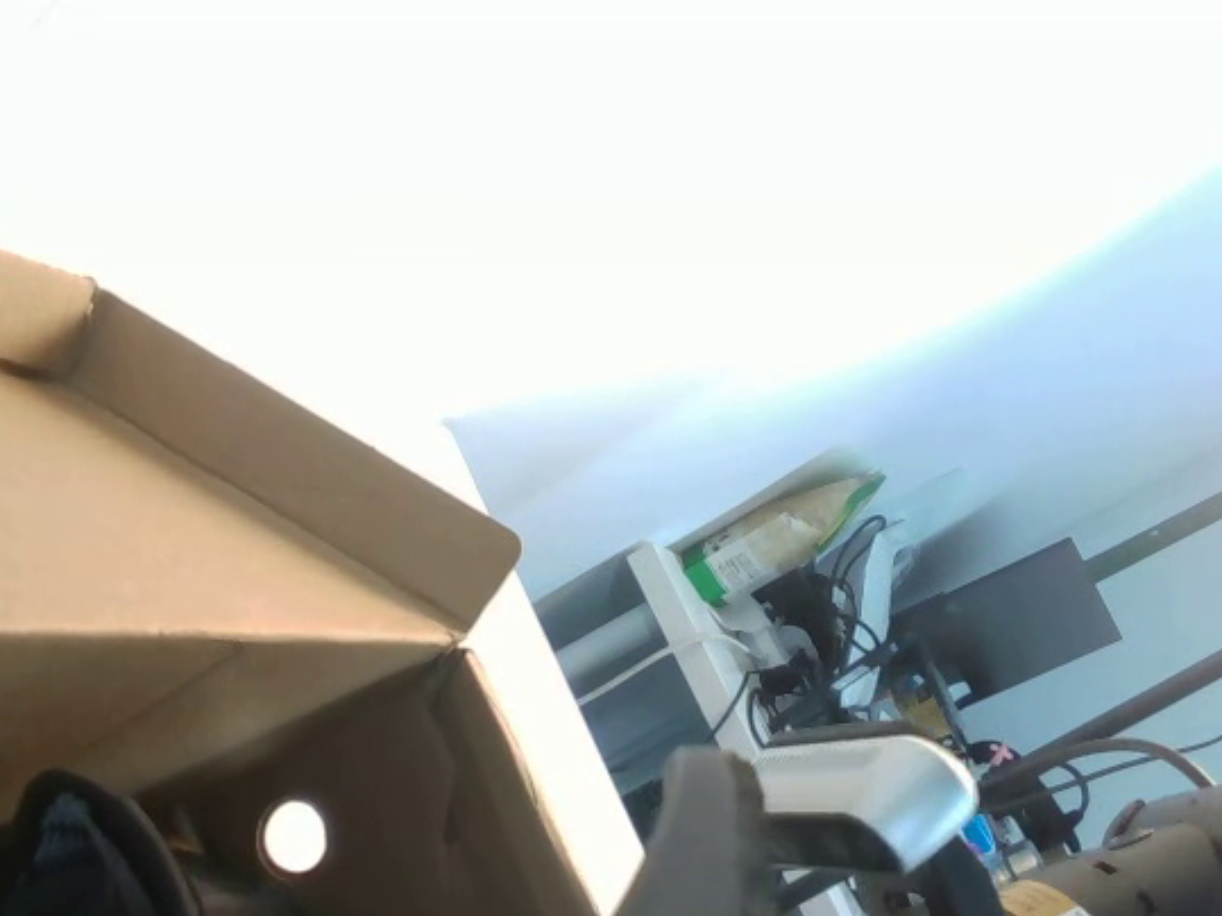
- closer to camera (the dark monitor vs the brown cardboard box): The brown cardboard box
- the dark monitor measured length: 0.27 metres
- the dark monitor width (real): 0.17 metres
